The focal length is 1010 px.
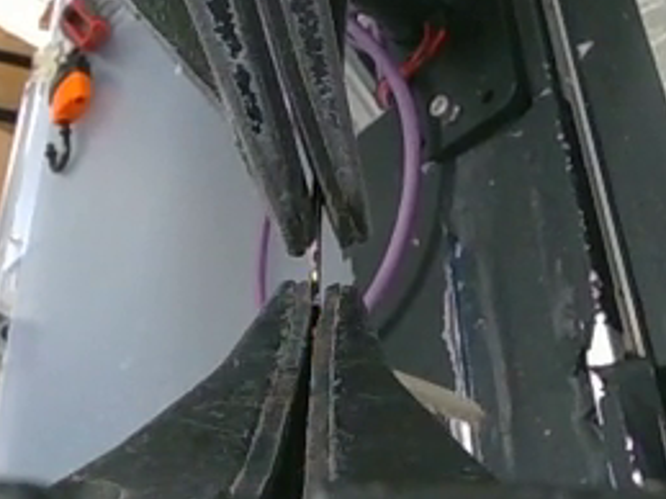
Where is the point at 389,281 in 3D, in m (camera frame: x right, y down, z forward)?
(0.024, 0.013, 0.430)

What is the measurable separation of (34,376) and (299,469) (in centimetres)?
65.3

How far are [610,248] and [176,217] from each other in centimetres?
32.8

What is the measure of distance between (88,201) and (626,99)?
18.54 inches

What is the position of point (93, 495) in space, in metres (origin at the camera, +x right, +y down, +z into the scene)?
(-0.017, 0.018, 0.075)

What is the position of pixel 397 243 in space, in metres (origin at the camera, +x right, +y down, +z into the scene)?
(0.027, -0.003, 0.422)

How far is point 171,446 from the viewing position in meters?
0.088

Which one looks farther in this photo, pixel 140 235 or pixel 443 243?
pixel 140 235

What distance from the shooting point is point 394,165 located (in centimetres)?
45.8

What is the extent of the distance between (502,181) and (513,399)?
0.304 feet

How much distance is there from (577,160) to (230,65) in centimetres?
27.3

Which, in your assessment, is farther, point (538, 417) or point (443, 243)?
point (443, 243)

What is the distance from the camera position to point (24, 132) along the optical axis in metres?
0.945

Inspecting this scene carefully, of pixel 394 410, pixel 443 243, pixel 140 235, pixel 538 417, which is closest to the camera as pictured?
pixel 394 410

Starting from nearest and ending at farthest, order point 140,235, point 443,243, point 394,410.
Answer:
point 394,410, point 443,243, point 140,235

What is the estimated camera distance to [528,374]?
14.10 inches

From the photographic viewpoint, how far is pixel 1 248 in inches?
33.75

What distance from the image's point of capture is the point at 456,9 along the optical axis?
1.497 ft

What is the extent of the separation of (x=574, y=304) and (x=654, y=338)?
0.115ft

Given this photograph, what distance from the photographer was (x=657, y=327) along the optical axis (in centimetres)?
32.8

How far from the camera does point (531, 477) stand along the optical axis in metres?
0.341

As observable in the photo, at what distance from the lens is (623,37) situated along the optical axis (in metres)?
0.388
